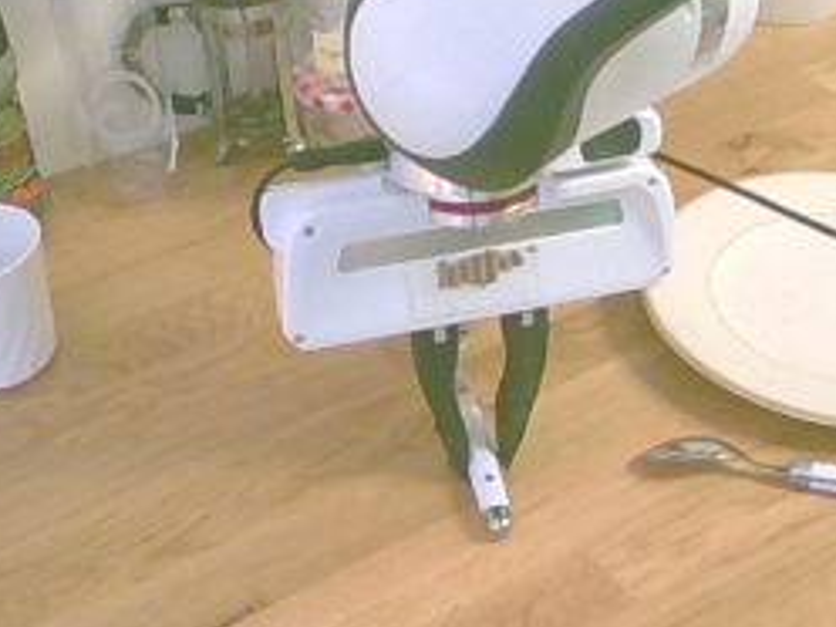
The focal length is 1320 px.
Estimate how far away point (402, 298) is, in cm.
63.5
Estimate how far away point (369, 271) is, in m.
0.62
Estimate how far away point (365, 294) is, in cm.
62.9
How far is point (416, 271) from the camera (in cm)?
63.0
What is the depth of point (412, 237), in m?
0.62
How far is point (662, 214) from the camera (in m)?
0.65
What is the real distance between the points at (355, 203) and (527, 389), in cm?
14.7
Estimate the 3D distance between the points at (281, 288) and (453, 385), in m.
0.11
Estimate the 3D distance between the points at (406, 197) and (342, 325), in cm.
7.1
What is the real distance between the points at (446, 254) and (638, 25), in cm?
24.2
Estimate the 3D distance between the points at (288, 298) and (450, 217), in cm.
8.5
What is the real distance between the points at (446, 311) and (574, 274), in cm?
6.7
